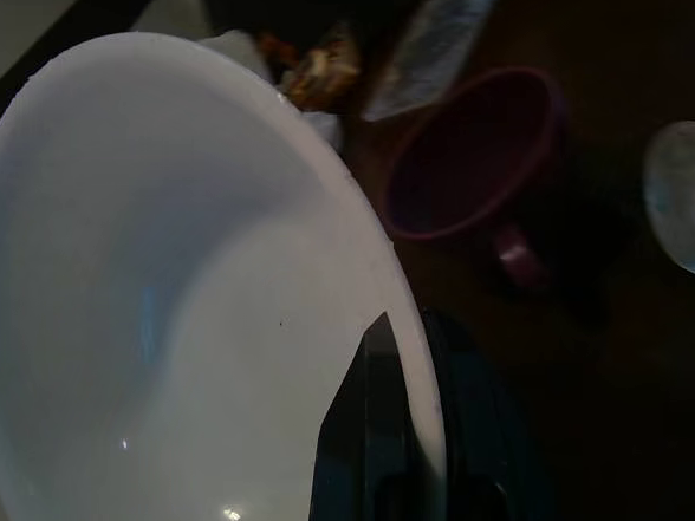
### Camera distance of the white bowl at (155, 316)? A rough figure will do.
about 15 cm

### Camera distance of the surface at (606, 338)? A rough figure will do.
about 20 cm

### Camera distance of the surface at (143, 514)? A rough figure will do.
about 15 cm

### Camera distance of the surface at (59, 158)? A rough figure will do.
about 13 cm

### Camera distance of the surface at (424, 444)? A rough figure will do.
about 7 cm

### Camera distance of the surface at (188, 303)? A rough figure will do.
about 15 cm

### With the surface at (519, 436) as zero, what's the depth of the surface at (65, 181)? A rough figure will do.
about 6 cm

